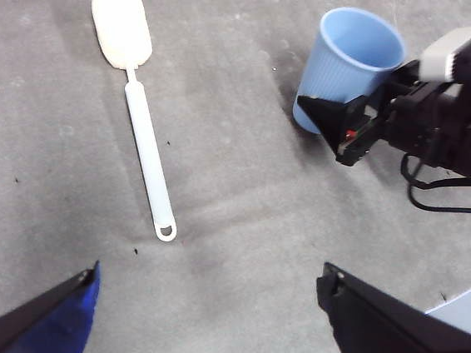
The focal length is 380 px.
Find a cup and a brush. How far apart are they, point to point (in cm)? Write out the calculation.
Cup: at (347, 62), depth ≈ 34.1 cm
Brush: at (146, 149), depth ≈ 36.4 cm
Gap in the image plane ≈ 19.8 cm
Depth gap = 36.4 - 34.1 = 2.3 cm
Distance = √(gap in the image plane² + depth gap²) = √(19.8² + 2.3²) = 19.9 cm
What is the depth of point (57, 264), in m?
0.32
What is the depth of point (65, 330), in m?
0.10
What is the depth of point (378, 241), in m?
0.41
